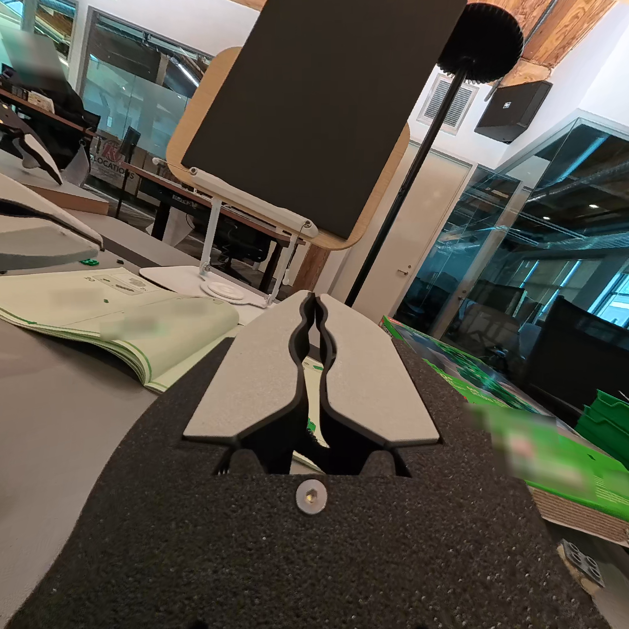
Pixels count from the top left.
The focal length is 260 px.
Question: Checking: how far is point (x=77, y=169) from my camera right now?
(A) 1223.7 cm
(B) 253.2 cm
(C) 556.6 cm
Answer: (B)

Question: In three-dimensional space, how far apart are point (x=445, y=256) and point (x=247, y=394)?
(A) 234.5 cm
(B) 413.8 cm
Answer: (B)

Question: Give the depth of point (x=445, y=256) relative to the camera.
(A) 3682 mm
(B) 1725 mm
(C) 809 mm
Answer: (A)

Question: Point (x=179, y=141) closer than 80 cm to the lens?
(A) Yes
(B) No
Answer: (A)

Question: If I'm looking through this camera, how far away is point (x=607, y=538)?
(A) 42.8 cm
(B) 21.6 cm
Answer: (B)

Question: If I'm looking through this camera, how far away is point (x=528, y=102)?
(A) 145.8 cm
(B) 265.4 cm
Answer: (B)

